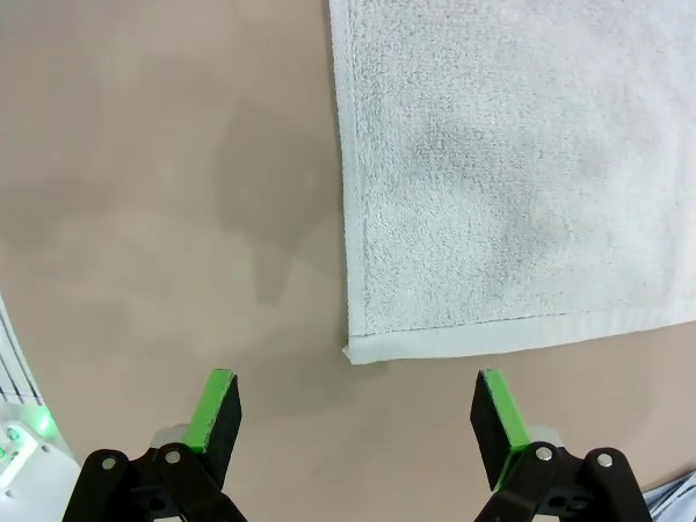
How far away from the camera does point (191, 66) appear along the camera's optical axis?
13.4 cm

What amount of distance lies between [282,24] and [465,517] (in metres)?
0.295

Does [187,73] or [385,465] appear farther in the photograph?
[385,465]

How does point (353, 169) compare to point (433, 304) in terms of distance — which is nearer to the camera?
point (353, 169)

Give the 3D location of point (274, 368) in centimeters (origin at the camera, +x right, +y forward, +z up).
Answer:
(-3.3, 18.2, -4.8)

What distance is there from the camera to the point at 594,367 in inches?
7.68

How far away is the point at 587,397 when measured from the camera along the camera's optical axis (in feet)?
0.666

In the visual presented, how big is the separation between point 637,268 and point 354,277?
14.1cm

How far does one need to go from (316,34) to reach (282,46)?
0.013m

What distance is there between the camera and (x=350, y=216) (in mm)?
158

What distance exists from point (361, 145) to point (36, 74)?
0.456 feet

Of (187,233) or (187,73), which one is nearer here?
(187,73)

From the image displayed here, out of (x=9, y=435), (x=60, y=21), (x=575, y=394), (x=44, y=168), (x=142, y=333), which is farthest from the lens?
(x=9, y=435)

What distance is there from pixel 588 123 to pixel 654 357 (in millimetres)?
149

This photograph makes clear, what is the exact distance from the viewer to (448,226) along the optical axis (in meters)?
0.162

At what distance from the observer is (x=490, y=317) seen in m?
0.178

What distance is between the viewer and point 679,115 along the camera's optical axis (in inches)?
5.71

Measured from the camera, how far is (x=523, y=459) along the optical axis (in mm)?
91

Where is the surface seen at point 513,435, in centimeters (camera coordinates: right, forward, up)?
(4.5, 10.1, -4.7)

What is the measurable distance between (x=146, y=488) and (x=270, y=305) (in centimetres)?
9.5

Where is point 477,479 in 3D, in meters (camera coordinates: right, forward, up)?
(0.078, 0.222, -0.131)

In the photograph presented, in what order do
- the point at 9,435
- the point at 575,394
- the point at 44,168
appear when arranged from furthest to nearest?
the point at 9,435 → the point at 575,394 → the point at 44,168

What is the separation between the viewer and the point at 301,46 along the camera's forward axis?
0.440 ft
